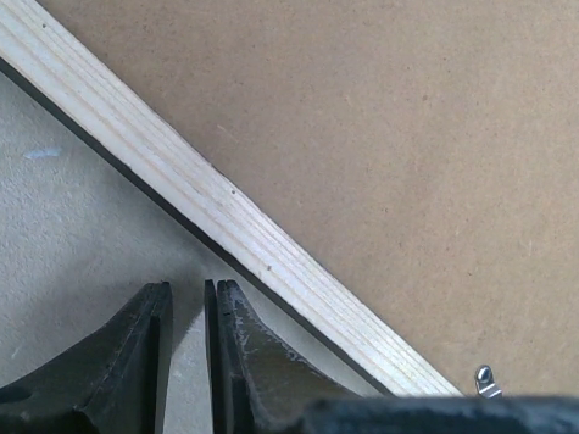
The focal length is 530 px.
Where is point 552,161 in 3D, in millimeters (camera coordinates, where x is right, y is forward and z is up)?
(96, 207, 21)

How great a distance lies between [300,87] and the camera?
15.4 cm

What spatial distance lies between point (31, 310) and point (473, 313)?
0.486 ft

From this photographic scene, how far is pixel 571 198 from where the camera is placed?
8.43 inches

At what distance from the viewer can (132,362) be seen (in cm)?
8.6

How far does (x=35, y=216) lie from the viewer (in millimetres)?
129

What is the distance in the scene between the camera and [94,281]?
13.8cm

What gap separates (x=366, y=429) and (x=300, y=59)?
13.4cm

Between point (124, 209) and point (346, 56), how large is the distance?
8.0 cm

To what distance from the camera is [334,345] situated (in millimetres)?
164

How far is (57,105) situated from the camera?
118 mm

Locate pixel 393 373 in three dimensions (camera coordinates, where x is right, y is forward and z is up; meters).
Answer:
(0.032, 0.172, -0.049)

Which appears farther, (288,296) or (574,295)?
(574,295)

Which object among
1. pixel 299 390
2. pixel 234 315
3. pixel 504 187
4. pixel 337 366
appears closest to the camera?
pixel 299 390

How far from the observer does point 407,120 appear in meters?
0.17

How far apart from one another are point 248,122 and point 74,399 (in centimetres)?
9.7

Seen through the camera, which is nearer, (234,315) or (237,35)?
(234,315)

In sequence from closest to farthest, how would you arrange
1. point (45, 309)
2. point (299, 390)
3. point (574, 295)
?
1. point (299, 390)
2. point (45, 309)
3. point (574, 295)

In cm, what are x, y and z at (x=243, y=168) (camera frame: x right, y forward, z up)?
(-1.4, 14.8, 1.4)

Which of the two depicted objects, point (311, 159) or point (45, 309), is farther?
point (311, 159)

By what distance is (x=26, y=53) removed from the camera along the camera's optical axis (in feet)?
0.37

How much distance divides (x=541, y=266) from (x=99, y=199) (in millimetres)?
164

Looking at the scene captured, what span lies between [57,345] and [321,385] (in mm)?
87
